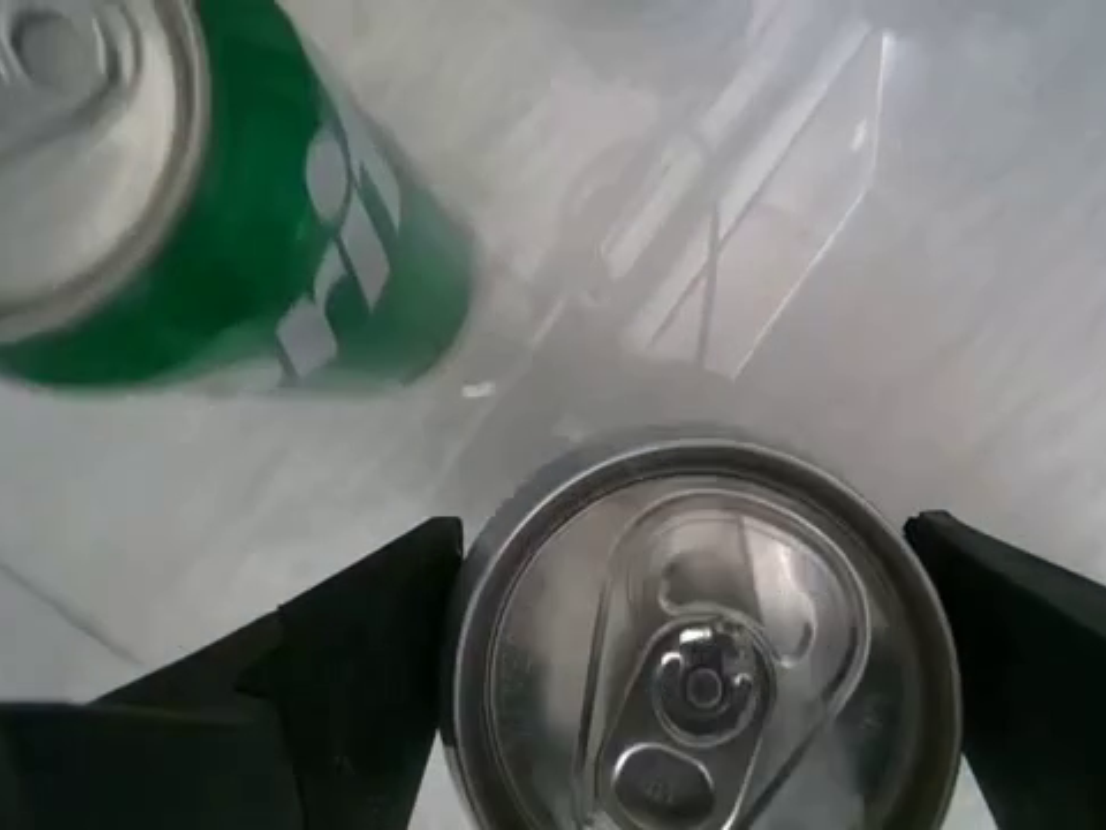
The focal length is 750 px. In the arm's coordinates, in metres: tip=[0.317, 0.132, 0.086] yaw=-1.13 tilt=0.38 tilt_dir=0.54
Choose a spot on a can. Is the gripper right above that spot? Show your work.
Can: at (701, 669)
Going straight down, the gripper lands at: (690, 543)
Gap right in the picture ≈ 0.000 m
Gap up in the picture ≈ -0.010 m
Picture right, in the arm's axes = (cos(yaw), sin(yaw)) = (cos(-1.13), sin(-1.13)) = (0.427, -0.904)
Picture up, in the arm's axes = (-sin(yaw), cos(yaw)) = (0.904, 0.427)
Move = gap right · picture right + gap up · picture up = 0.000 · (0.427, -0.904) + (-0.010) · (0.904, 0.427) = (-0.009, -0.004) m
Target = tip + move = (0.317, 0.132) + (-0.009, -0.004) = (0.308, 0.128) m
Distance to move = √((-0.009)² + (-0.004)²) = 0.010 m
Lined up (within 0.02 m)? 0.010 < 0.02, so yes
